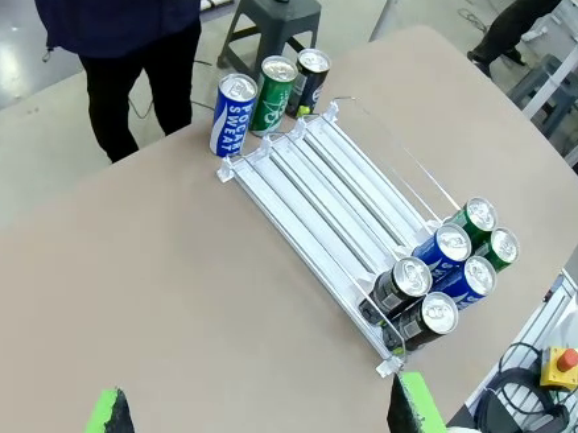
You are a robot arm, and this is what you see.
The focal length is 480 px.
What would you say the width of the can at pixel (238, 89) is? 5 centimeters
